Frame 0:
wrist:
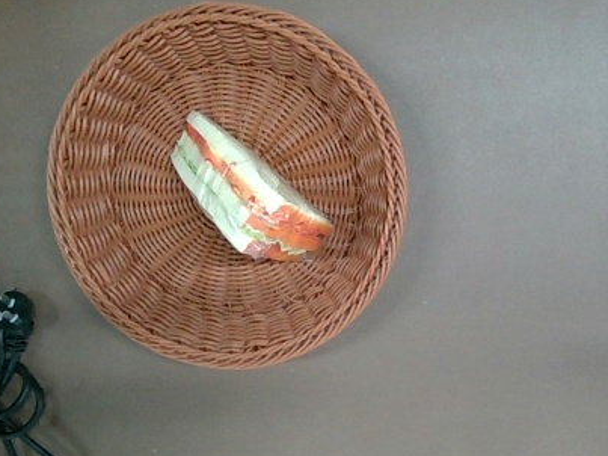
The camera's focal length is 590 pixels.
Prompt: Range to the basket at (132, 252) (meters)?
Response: 0.538 metres

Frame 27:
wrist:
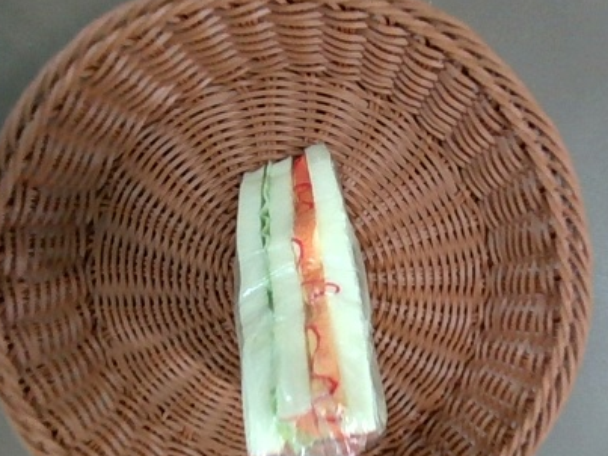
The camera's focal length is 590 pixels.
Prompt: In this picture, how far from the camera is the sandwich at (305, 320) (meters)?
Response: 0.226 metres

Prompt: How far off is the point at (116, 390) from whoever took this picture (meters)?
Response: 0.323 metres

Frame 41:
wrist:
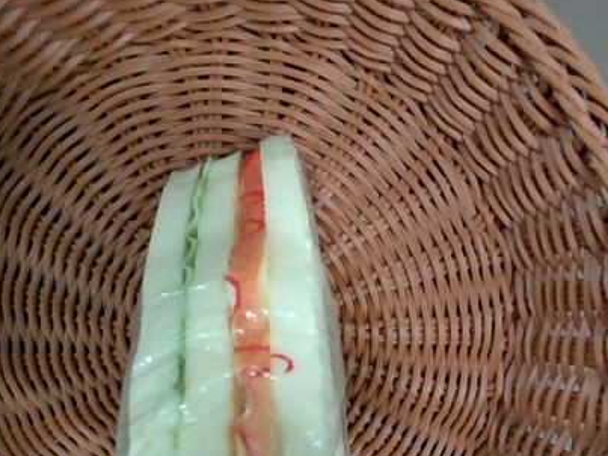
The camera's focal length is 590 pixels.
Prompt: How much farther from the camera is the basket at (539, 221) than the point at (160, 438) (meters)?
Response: 0.067 metres

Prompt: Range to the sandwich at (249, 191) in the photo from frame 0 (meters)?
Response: 0.422 metres

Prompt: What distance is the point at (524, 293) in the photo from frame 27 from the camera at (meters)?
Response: 0.289 metres

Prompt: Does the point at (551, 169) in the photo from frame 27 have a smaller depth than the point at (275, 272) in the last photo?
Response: Nope

